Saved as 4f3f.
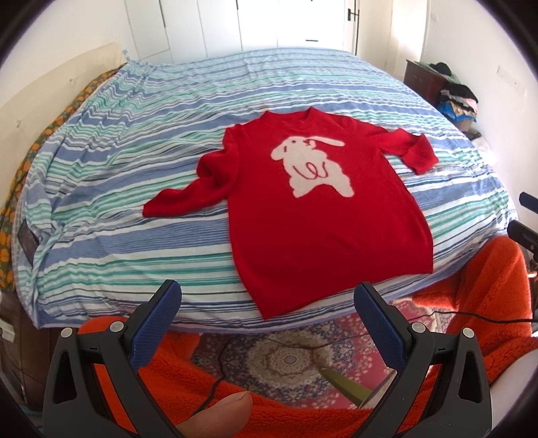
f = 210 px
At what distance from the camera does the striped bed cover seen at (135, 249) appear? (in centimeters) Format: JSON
{"answer_cm": 32.2}

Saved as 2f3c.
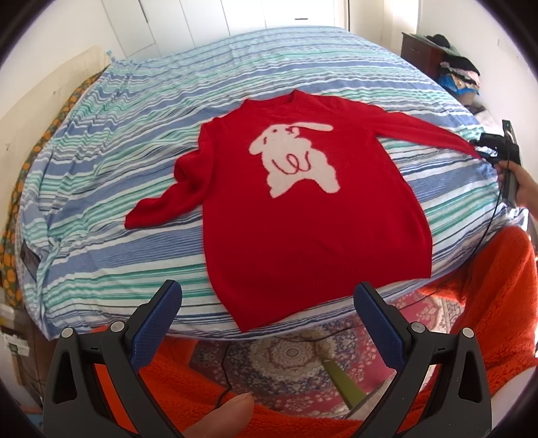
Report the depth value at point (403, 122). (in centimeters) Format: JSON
{"answer_cm": 38.1}

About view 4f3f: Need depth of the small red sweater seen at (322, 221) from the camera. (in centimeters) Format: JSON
{"answer_cm": 32.3}

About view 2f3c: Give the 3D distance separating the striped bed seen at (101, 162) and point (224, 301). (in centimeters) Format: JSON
{"answer_cm": 58.8}

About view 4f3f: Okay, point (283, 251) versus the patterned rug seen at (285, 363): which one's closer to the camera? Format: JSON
{"answer": "point (283, 251)"}

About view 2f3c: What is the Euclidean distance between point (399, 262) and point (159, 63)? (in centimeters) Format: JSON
{"answer_cm": 167.5}

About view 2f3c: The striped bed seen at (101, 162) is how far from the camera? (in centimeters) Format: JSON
{"answer_cm": 47.8}

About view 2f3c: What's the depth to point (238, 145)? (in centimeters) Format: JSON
{"answer_cm": 40.8}

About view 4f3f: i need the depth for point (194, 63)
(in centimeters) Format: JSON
{"answer_cm": 114.0}

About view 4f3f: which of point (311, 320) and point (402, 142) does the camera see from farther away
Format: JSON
{"answer": "point (402, 142)"}

